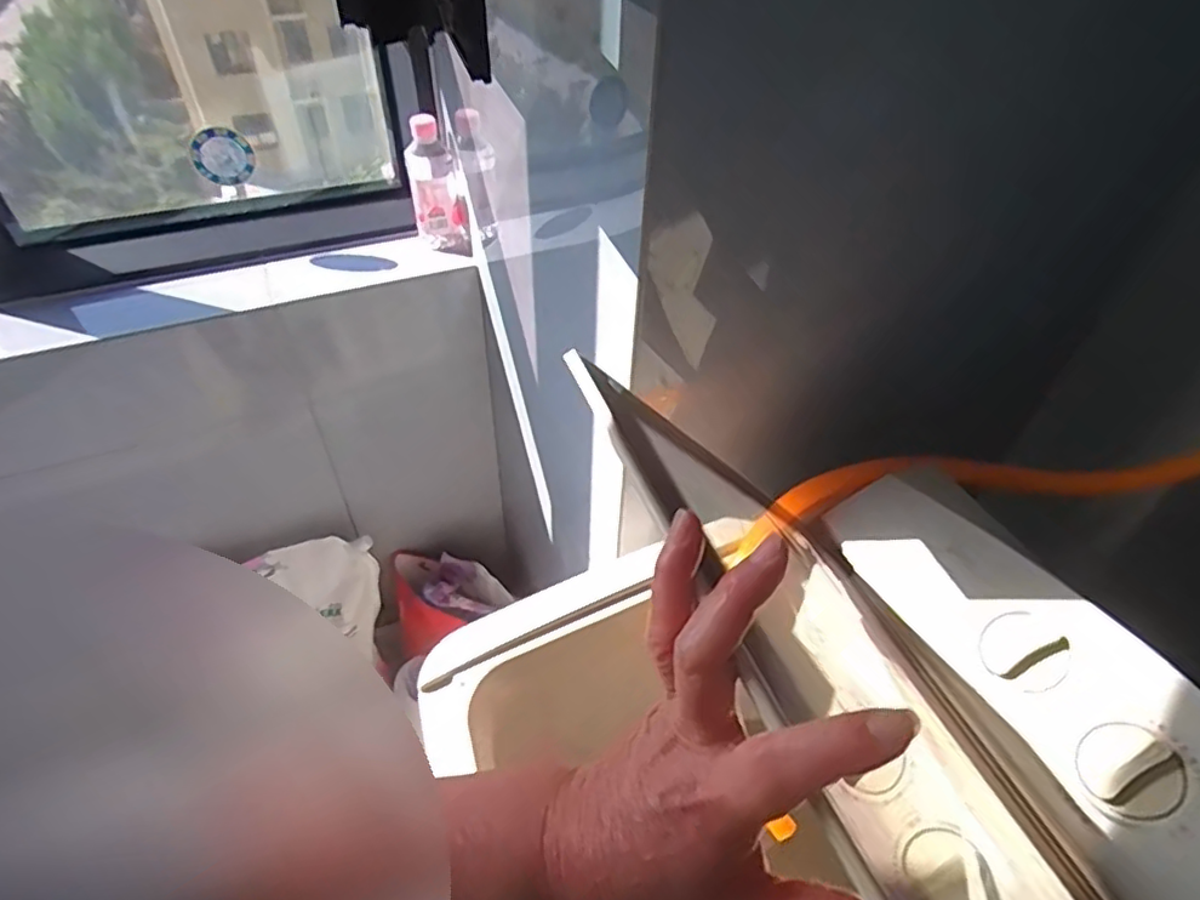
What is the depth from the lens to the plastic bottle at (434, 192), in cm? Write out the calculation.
Edge pixels: (423, 113), (448, 252)
Real span parallel to the image plane ≈ 19.3 cm
Apparent span = √((448 - 423)² + (252 - 113)²) = 141 px
Focal length ≈ 700 px
Distance from the camera = focal length · real span / apparent span = 700 · 19.3 / 141 = 95.8 cm
